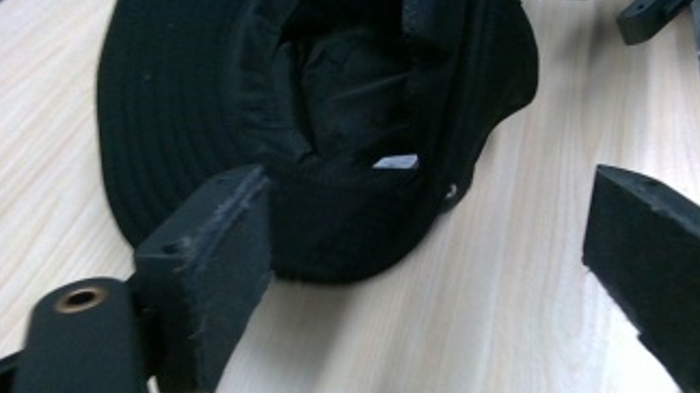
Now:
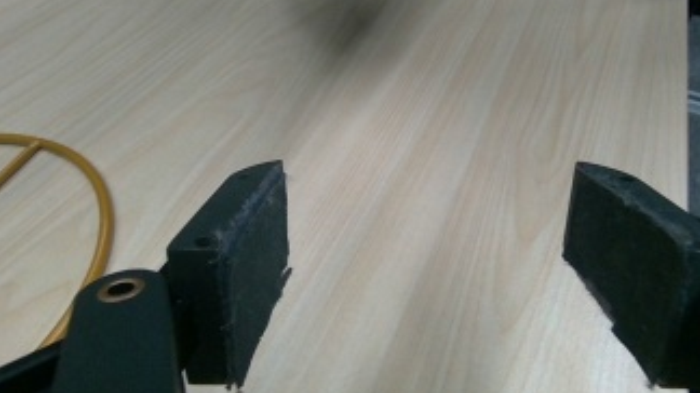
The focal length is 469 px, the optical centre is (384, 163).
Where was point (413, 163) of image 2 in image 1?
[428, 364]
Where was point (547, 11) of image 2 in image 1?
[546, 102]
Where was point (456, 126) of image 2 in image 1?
[468, 298]
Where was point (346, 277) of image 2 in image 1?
out of view
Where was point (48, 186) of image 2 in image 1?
out of view
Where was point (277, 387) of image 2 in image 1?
out of view
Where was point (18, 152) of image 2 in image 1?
out of view
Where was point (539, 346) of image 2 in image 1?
out of view
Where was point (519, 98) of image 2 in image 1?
[533, 242]
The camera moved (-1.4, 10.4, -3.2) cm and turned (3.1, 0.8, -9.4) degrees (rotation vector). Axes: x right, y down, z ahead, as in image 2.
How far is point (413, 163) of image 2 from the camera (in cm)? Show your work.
Same point in image 1: (428, 364)
Lens distortion: small
Corrected for the turn = (428, 364) rotated by (-3.1, -0.8, 9.4) degrees = (386, 399)
Disparity in y = 399 - 163 = 236 px
Pixels from centre = 399 - 163 = 236 px
Depth = (focal length * move down - pixels from centre * move ahead) / disparity = (469 * 10.4 - 236 * (-3.2)) / 236 = (4877.6 - (-755.2)) / 236 = 5632.8 / 236 = 23.9 cm
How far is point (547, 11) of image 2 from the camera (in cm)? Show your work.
Same point in image 1: (546, 102)
Lens distortion: small
Corrected for the turn = (546, 102) rotated by (-3.1, -0.8, 9.4) degrees = (544, 154)
Disparity in y = 154 - 11 = 143 px
Pixels from centre = 154 - 163 = -9 px
Depth = (focal length * move down - pixels from centre * move ahead) / disparity = (469 * 10.4 - (-9) * (-3.2)) / 143 = (4877.6 - 28.8) / 143 = 4848.8 / 143 = 33.9 cm
